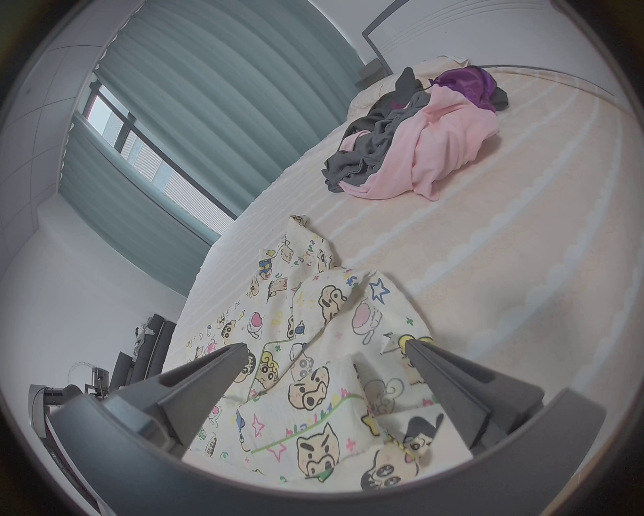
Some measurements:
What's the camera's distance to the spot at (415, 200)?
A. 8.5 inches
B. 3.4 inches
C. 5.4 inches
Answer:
A.
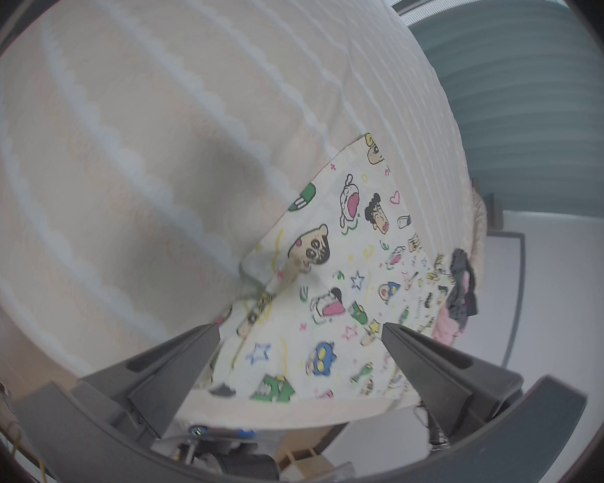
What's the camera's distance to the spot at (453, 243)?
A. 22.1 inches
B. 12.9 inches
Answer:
A.
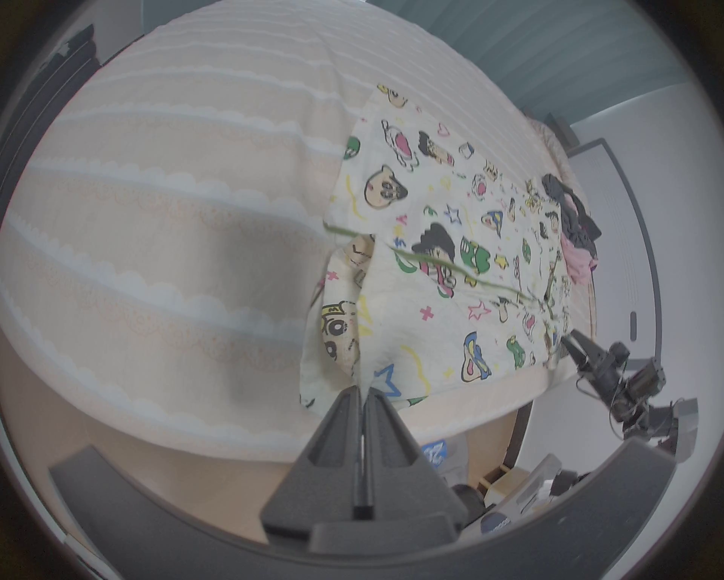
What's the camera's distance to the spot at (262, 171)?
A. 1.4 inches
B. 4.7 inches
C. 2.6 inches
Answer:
B.
